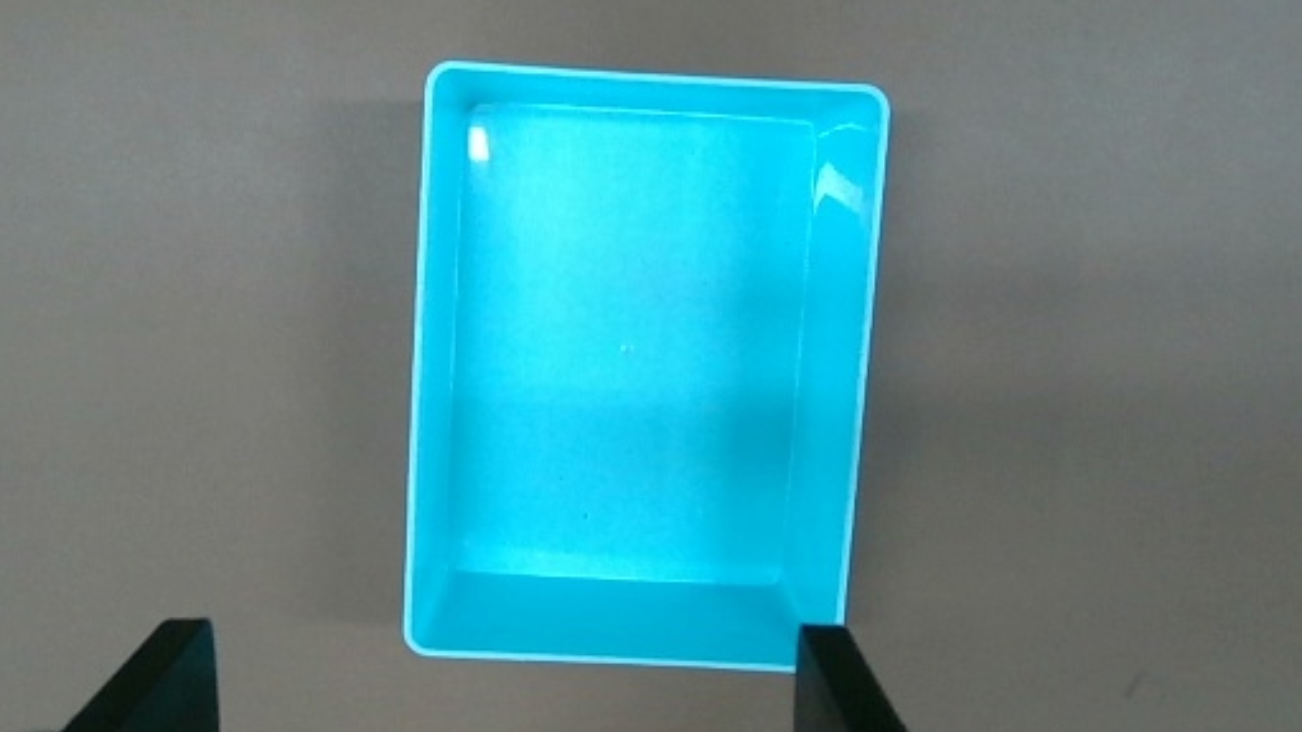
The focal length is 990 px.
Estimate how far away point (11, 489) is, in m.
0.63
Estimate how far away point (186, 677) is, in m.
0.14
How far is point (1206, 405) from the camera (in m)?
0.64
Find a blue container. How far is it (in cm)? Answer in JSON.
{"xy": [647, 247], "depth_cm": 62.2}
